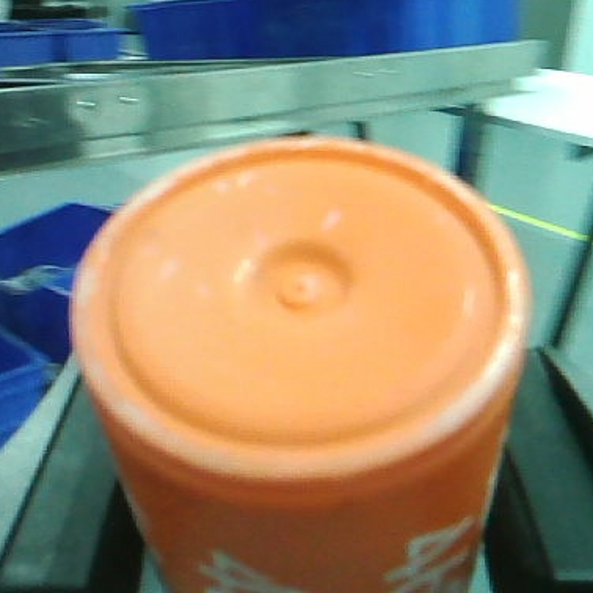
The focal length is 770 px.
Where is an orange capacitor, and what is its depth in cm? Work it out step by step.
Pixel: (303, 342)
Edge pixels: (80, 364), (523, 364)
Apparent size = 523 - 80 = 443 px
Real size: about 4.4 cm
Distance from the camera = focal length * real size / apparent size = 770 * 4.4 / 443 = 7.6 cm
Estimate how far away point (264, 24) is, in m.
1.290
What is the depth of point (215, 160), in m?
0.091
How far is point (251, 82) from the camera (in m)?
0.939
